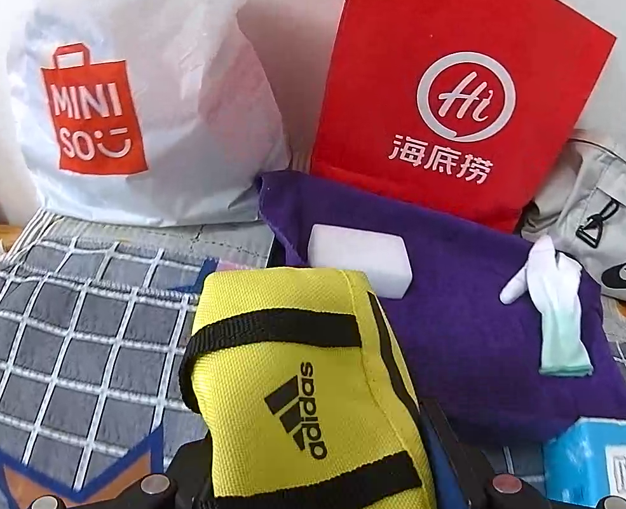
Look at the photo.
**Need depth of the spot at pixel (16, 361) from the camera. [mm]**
221 mm from the camera.

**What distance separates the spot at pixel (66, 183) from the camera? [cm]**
The spot at pixel (66, 183) sits about 29.1 cm away.

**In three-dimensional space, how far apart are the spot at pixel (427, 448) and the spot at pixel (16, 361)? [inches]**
I get 11.2 in.

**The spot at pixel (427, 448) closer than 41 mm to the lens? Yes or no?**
No.

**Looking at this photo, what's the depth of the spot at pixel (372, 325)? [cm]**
Roughly 11.6 cm.

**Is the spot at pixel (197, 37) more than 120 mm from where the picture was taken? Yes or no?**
Yes.

